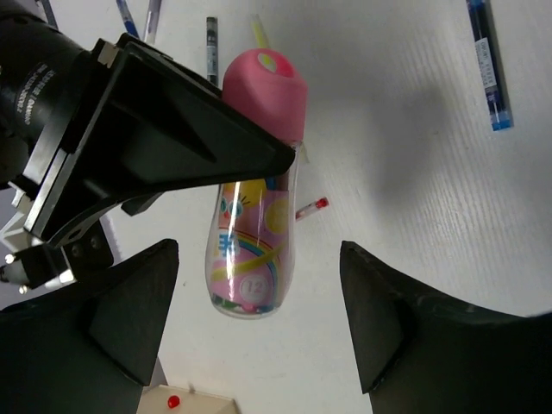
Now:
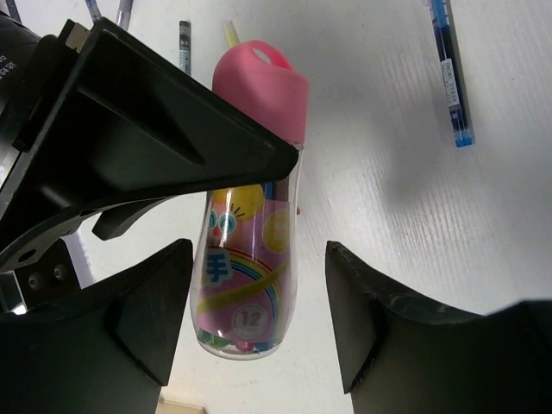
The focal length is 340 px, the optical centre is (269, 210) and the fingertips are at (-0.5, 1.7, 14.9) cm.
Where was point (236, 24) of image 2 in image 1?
[263, 17]
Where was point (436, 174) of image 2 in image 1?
[471, 160]
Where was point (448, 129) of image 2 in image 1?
[484, 112]
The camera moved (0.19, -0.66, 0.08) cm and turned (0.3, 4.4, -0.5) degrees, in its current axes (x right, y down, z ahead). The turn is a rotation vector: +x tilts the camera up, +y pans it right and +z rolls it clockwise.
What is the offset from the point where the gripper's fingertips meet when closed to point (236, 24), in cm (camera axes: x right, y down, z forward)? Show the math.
Match in image 1: (263, 17)
Lens distortion: small
Without the rotation = (263, 17) rotated by (-0.3, -4.4, 0.5) degrees = (239, 18)
Parallax in y = 18 - 24 = -6 px, too small to triangulate
Depth ≈ 31.6 cm
Right of the camera = (x - centre x) * depth / focal length = (236 - 269) * 31.6 / 340 = -3.1 cm
Down from the camera = (y - centre y) * depth / focal length = (24 - 210) * 31.6 / 340 = -17.3 cm
Offset = (right, down, depth) - fingertips = (-3.1, -17.3, 31.6) - (-0.5, 1.7, 14.9) = (-2.6, -19.0, 16.7) cm
If I closed now, would that point be between the fingertips? no
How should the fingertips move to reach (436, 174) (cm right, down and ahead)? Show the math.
Match in image 1: (471, 160)
Lens distortion: small
Without the rotation = (471, 160) rotated by (-0.3, -4.4, 0.5) degrees = (437, 165)
Parallax in y = 165 - 174 = -9 px, too small to triangulate
Depth ≈ 24.2 cm
Right of the camera = (x - centre x) * depth / focal length = (436 - 269) * 24.2 / 340 = 11.9 cm
Down from the camera = (y - centre y) * depth / focal length = (174 - 210) * 24.2 / 340 = -2.6 cm
Offset = (right, down, depth) - fingertips = (11.9, -2.6, 24.2) - (-0.5, 1.7, 14.9) = (12.4, -4.3, 9.3) cm
If I closed now, would that point be between the fingertips? no
